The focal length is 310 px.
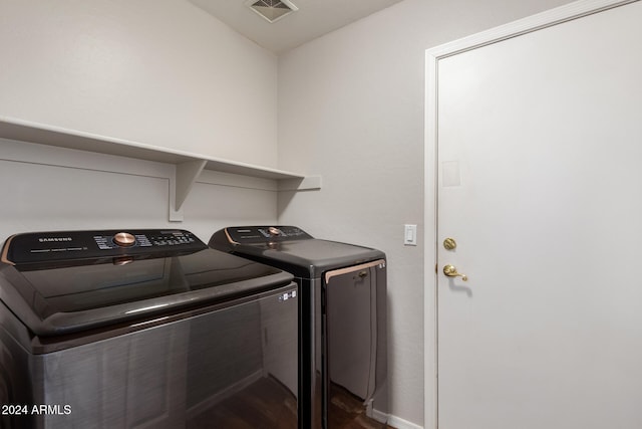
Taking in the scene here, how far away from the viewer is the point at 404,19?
1795mm

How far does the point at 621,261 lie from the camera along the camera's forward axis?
1233 mm

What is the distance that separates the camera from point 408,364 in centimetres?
174

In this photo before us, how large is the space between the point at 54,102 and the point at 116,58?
0.37 metres

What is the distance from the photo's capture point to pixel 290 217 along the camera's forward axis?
2.32 metres

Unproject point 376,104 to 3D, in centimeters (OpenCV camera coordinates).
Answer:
(34, -67, 190)

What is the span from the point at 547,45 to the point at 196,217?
1.97 metres

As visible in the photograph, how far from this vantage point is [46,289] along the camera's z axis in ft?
2.67

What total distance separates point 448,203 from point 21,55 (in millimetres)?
1998

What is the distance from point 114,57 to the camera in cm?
152

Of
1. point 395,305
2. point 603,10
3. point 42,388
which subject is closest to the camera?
point 42,388

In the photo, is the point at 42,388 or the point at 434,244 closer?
the point at 42,388

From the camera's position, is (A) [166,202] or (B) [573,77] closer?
(B) [573,77]

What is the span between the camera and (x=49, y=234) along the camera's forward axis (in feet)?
3.96

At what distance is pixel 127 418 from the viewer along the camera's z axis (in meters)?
0.74

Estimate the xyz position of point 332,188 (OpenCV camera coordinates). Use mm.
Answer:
(77, -174, 2082)

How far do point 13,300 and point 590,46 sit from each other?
85.7 inches

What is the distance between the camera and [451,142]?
1.62 meters

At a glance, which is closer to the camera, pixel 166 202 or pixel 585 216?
pixel 585 216

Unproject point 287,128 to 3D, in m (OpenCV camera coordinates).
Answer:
(-0.25, -0.65, 2.35)

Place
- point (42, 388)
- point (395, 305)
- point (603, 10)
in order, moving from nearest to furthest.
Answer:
1. point (42, 388)
2. point (603, 10)
3. point (395, 305)

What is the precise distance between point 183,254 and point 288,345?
0.62m

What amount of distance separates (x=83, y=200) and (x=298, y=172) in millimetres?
1281
